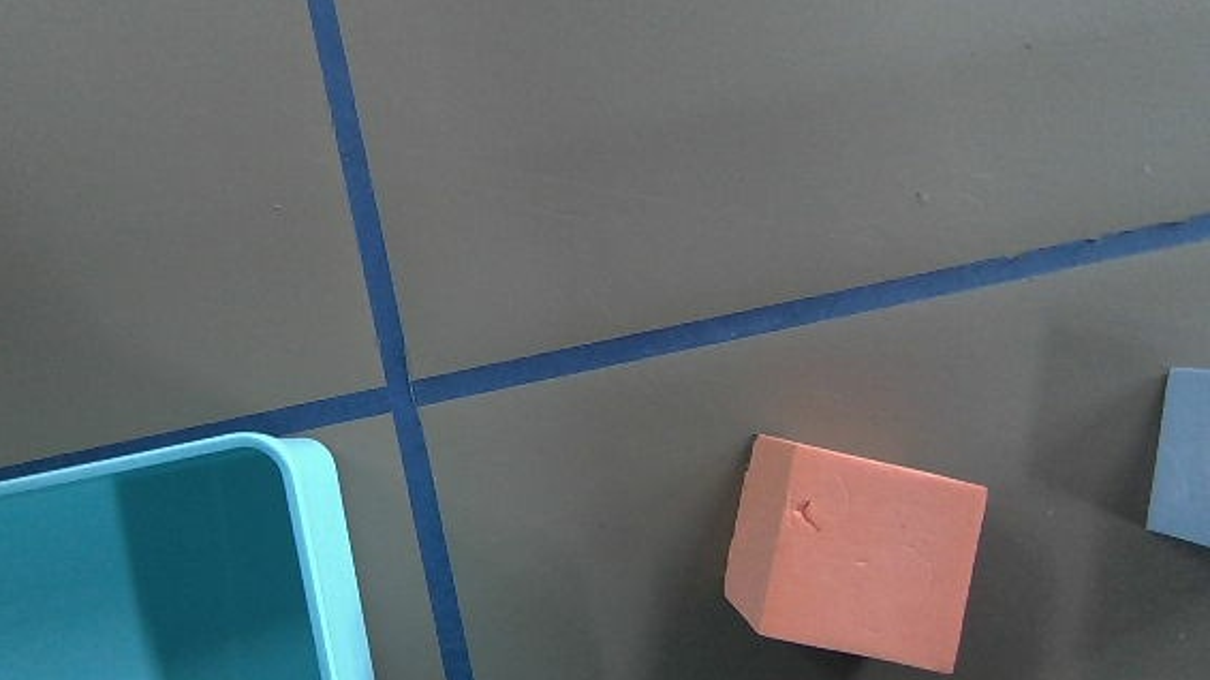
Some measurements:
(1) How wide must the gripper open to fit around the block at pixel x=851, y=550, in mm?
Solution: Approx. 77 mm.
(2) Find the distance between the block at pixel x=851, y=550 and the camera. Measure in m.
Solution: Approx. 0.310 m.
